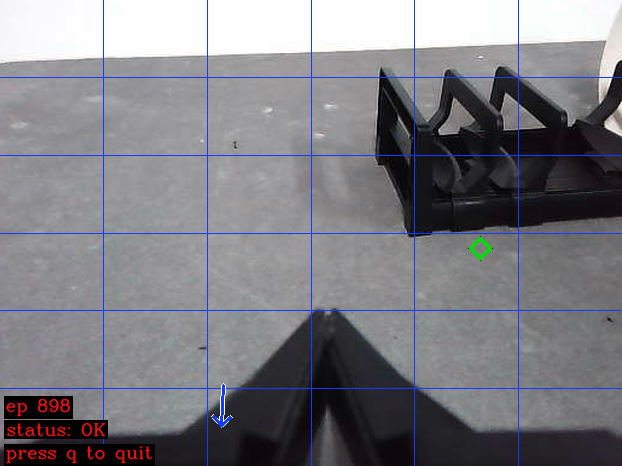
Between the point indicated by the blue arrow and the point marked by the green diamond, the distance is twelve inches.
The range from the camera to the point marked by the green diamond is fourteen inches.
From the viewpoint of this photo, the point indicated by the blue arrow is three inches away.
